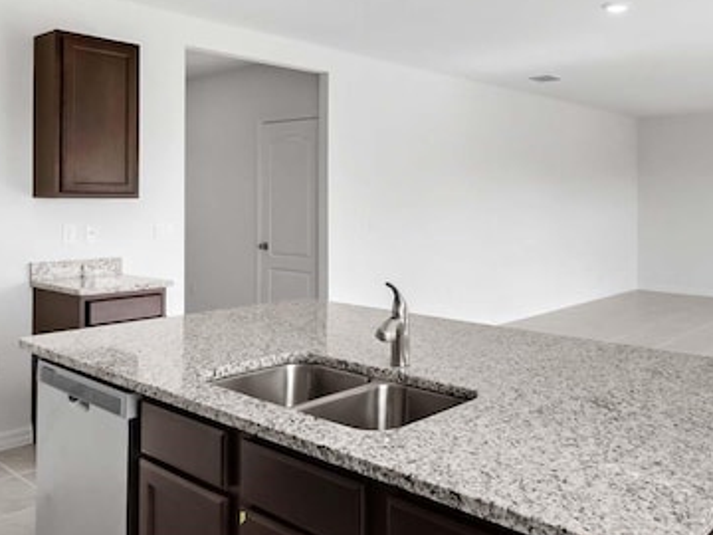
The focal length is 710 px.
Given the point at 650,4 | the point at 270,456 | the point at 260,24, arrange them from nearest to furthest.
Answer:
the point at 270,456, the point at 650,4, the point at 260,24

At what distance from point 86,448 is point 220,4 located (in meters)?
3.11

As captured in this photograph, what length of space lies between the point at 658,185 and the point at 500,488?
9.70 metres

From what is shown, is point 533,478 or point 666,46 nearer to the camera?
point 533,478

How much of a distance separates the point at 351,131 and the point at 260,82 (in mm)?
1280

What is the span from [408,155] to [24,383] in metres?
3.48

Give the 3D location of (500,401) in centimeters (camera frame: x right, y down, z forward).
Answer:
(34, 32, 168)

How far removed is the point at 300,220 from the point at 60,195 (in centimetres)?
241

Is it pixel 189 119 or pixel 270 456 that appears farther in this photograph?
pixel 189 119

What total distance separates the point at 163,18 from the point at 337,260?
221cm

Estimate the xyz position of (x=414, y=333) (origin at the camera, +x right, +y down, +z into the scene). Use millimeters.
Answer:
(211, 229, 2491)

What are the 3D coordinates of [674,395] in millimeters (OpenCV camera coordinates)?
(785, 318, 1676)

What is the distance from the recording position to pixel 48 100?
160 inches

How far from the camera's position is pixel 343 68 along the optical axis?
5764 mm

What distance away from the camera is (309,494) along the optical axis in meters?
1.55

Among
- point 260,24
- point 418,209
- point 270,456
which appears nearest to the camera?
point 270,456

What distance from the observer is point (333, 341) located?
2.37 metres

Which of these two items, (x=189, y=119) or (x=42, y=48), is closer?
(x=42, y=48)

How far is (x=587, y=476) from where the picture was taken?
47.9 inches

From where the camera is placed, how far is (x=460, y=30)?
4904 mm

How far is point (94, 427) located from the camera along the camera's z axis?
2206mm

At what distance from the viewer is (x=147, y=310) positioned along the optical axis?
4076mm

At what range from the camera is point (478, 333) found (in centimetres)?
246
